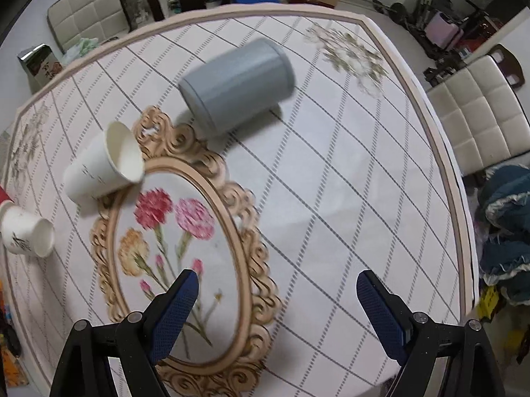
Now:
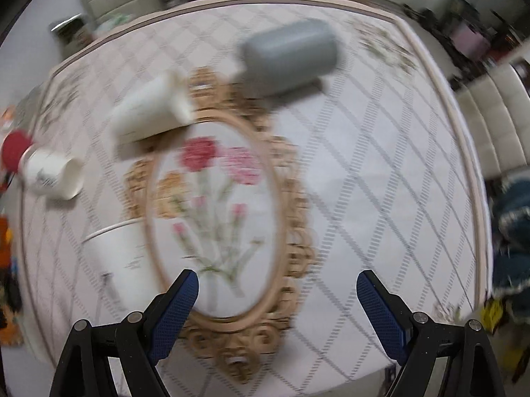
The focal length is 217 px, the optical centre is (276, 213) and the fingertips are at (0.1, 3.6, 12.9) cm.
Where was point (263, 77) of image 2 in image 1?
[206, 119]
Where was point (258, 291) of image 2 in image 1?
[228, 339]
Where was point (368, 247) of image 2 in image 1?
[338, 286]
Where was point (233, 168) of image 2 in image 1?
[188, 222]
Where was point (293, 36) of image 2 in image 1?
[235, 67]
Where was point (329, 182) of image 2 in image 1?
[292, 225]
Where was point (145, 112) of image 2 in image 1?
[95, 173]
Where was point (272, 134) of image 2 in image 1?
[225, 180]
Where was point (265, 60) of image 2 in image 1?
[203, 102]
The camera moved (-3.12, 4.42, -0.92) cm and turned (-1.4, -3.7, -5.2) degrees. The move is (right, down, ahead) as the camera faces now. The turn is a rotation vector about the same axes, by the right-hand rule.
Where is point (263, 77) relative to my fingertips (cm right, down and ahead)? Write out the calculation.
Same point in image 1: (206, 119)
Lens distortion: too large to triangulate
Estimated depth ≈ 18.7 cm
Right of the camera ≈ -1.3 cm
Down from the camera ≈ -13.7 cm
Offset = (right, down, depth) - fingertips = (-1.3, -13.7, 18.7) - (0.1, 3.6, 12.9) = (-1.4, -17.3, 5.8) cm
If I closed now, would that point be between the fingertips? no
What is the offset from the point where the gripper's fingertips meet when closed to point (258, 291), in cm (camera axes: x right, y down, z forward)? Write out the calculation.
Same point in image 1: (228, 339)
Lens distortion: too large to triangulate
Estimated depth ≈ 21.5 cm
Right of the camera ≈ -1.9 cm
Down from the camera ≈ 8.1 cm
Offset = (right, down, depth) - fingertips = (-1.9, 8.1, 21.5) - (0.1, 3.6, 12.9) = (-2.0, 4.5, 8.6) cm
If I closed now, would that point be between the fingertips? no
